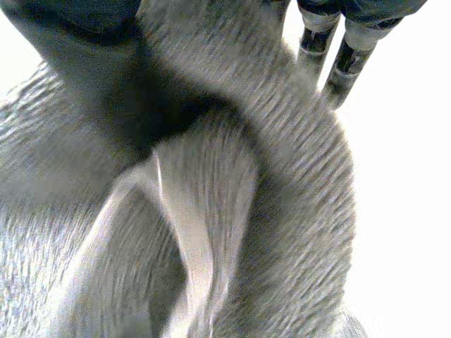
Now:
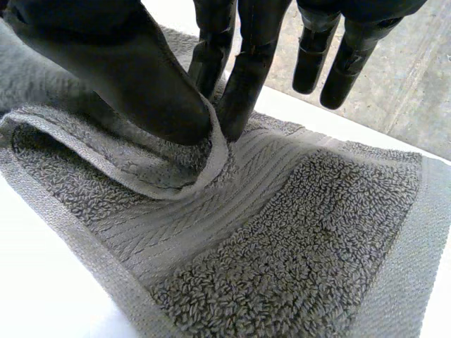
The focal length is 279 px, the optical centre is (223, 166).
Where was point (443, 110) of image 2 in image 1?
out of view
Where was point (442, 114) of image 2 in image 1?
out of view
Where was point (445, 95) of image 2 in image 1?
out of view
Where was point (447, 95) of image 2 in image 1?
out of view
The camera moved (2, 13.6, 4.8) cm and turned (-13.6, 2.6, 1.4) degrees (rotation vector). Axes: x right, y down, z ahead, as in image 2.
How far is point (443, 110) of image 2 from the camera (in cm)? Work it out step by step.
Match in image 1: out of view, so can't triangulate
Estimated depth ≈ 45.8 cm
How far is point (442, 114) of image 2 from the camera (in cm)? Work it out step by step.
Match in image 1: out of view, so can't triangulate
Estimated depth ≈ 45.9 cm
